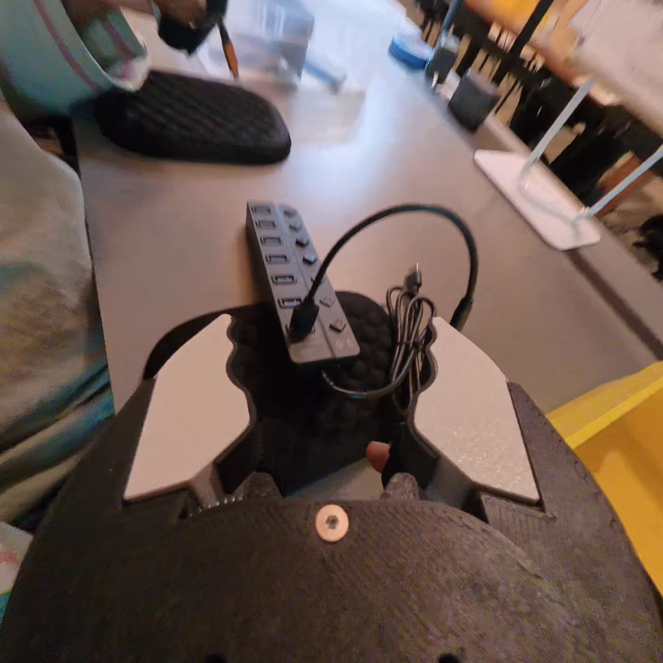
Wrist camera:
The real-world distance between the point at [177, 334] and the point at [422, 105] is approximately 61.6 cm.
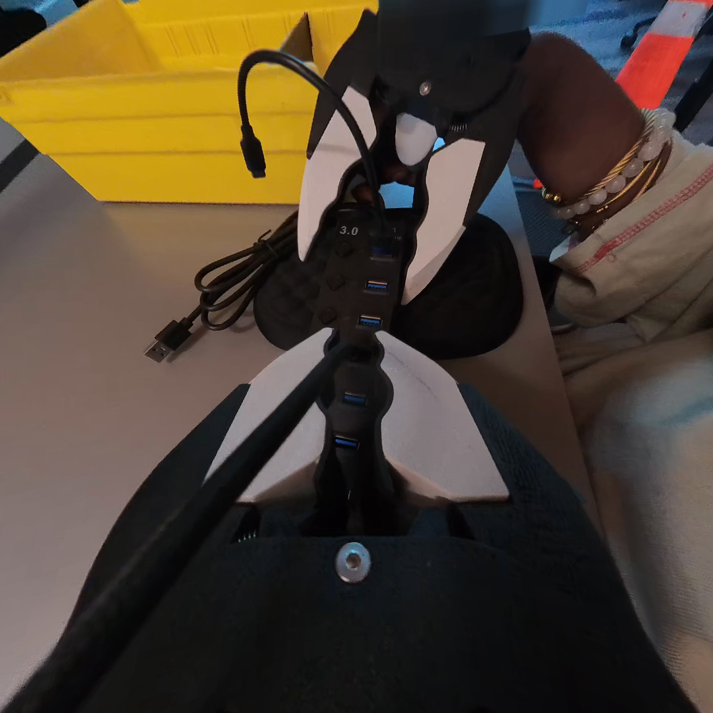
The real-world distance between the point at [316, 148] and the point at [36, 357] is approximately 25.9 cm.
